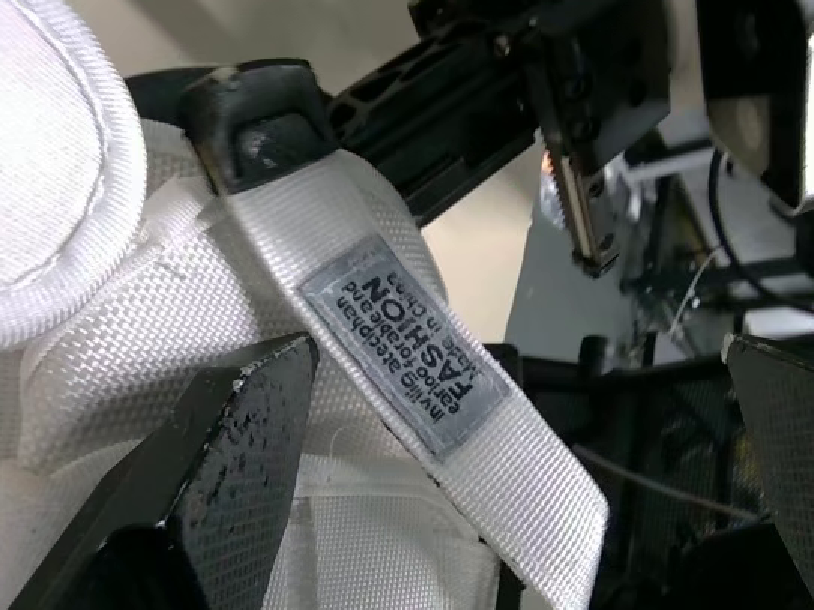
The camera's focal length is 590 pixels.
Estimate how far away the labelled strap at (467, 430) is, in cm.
10.2
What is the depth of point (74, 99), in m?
0.07
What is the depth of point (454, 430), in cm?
9.9
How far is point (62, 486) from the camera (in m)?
0.08
